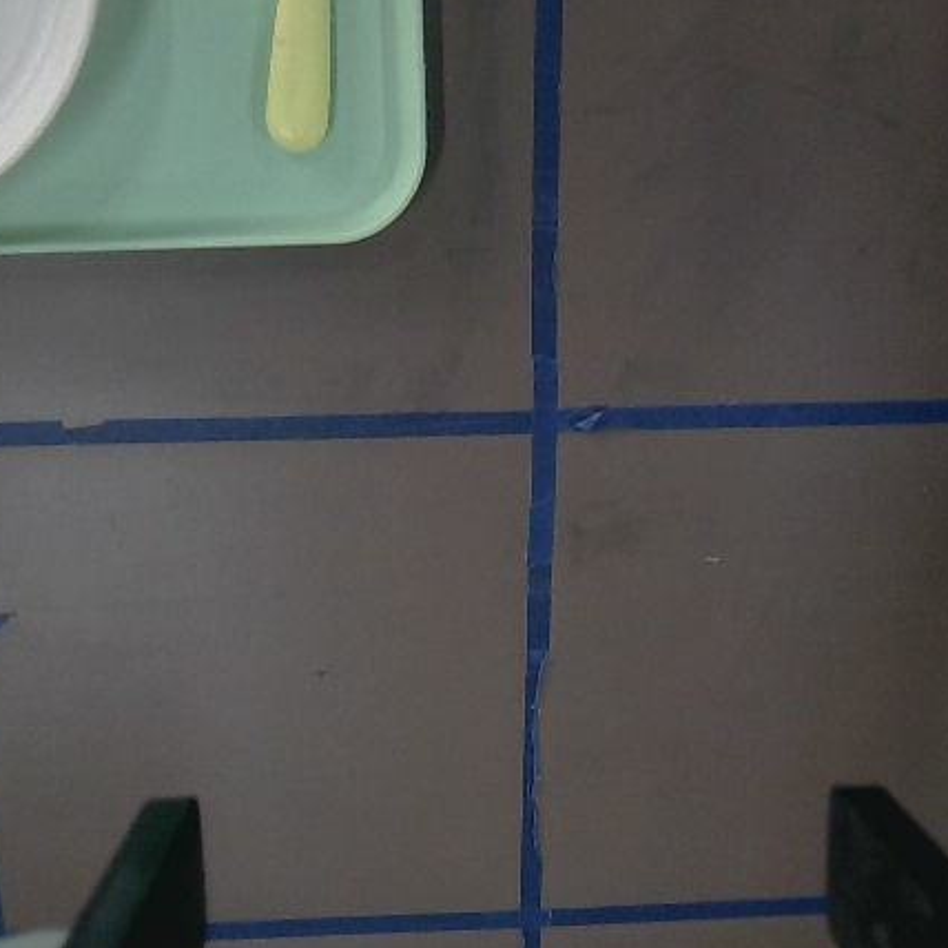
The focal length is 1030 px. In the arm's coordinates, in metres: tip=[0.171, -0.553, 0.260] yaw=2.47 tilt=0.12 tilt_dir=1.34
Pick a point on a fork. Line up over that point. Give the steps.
Fork: at (304, 32)
Going straight down, the gripper lands at: (434, 459)
Offset right in the picture ≈ -0.042 m
Offset up in the picture ≈ 0.158 m
Picture right, in the arm's axes = (cos(yaw), sin(yaw)) = (cos(2.47), sin(2.47)) = (-0.783, 0.622)
Picture up, in the arm's axes = (-sin(yaw), cos(yaw)) = (-0.622, -0.783)
Move = offset right * picture right + offset up * picture up = -0.042 * (-0.783, 0.622) + 0.158 * (-0.622, -0.783) = (-0.065, -0.150) m
Target = tip + move = (0.171, -0.553) + (-0.065, -0.150) = (0.106, -0.703) m
Length of the move = sqrt((-0.065)^2 + (-0.150)^2) = 0.163 m
Lined up to begin with (within 0.02 m)? 0.163 >= 0.02, so no
